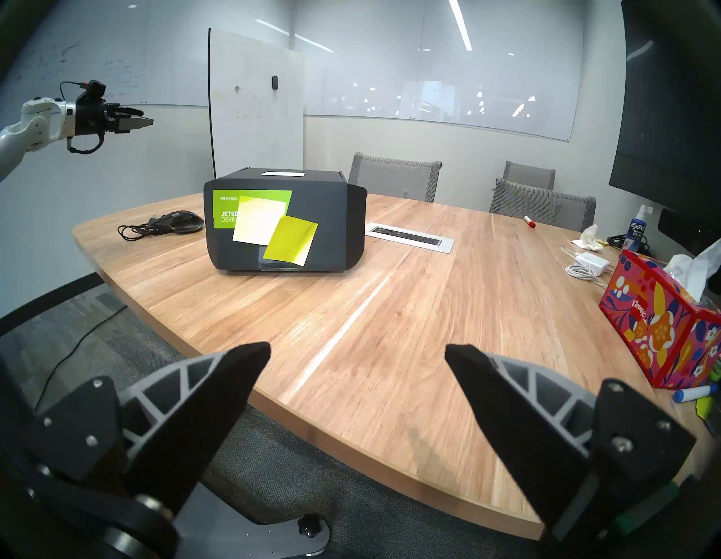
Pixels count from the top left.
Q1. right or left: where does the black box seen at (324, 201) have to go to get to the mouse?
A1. left

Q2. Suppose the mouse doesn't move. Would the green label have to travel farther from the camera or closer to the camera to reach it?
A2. farther

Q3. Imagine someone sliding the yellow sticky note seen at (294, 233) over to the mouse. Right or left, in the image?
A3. left

